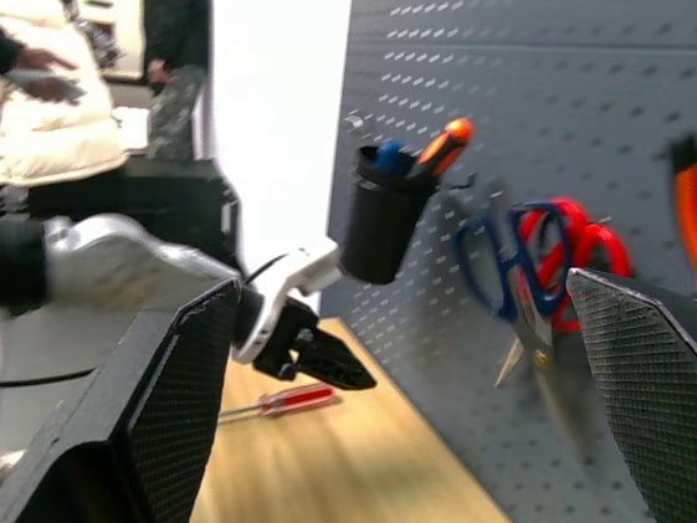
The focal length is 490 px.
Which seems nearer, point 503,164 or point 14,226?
point 14,226

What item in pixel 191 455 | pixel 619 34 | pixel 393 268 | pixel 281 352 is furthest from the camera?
pixel 393 268

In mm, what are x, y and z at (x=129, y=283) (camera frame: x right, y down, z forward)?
(-148, 15, 332)

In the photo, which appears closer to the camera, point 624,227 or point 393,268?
point 624,227

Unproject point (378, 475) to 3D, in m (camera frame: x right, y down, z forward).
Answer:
(0.029, 0.206, 0.468)

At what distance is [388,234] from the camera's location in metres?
0.439

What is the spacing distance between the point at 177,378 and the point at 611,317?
0.075 meters

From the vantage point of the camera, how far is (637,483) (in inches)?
3.17

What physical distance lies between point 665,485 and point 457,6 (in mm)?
464

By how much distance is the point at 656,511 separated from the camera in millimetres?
75

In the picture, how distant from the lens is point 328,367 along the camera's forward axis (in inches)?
16.03

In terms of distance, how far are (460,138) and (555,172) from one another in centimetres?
7.7

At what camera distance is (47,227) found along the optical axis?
31.5 cm

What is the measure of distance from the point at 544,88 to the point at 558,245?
12.5 cm

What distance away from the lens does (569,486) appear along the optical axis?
1.248 ft

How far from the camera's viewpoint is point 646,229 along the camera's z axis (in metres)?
0.299

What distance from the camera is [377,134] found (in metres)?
0.612

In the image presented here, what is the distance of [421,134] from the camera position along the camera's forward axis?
520mm

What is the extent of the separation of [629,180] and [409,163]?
16.7cm

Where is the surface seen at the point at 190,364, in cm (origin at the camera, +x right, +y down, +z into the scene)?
(-2.4, 1.6, 7.6)

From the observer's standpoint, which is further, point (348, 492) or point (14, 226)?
point (348, 492)

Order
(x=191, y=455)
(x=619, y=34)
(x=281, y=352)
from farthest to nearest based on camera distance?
(x=281, y=352) > (x=619, y=34) > (x=191, y=455)

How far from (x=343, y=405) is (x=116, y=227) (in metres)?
0.334
